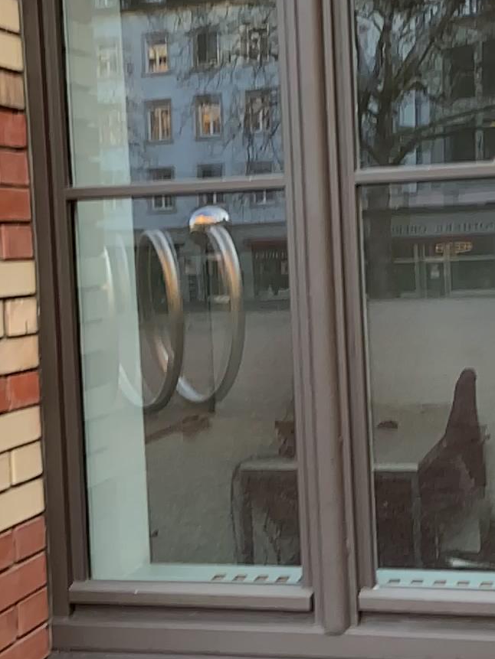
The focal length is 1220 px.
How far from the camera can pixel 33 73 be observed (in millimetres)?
2334

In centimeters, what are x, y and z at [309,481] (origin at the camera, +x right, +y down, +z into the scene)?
(11, 27, 220)

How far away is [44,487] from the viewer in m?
2.36

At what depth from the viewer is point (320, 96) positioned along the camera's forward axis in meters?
2.14

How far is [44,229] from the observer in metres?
2.38

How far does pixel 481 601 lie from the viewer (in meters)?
2.16

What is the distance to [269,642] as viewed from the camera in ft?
7.40

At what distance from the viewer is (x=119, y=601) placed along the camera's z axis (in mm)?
2368

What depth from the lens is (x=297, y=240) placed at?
2192 mm

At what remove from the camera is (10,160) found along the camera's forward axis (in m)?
2.19
